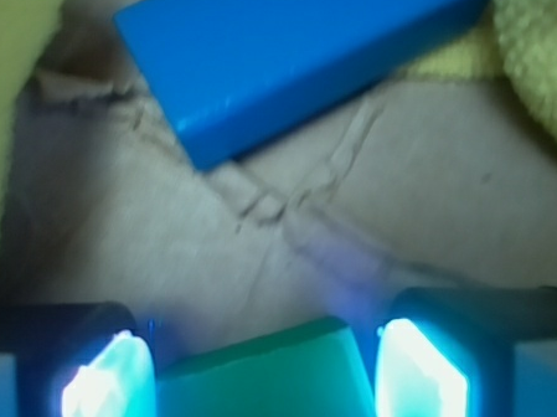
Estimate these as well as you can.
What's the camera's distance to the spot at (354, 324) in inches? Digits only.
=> 2.9
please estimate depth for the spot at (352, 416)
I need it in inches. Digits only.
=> 2.4
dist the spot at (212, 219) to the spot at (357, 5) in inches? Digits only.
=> 1.7
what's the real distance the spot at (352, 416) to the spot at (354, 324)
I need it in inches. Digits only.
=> 0.6
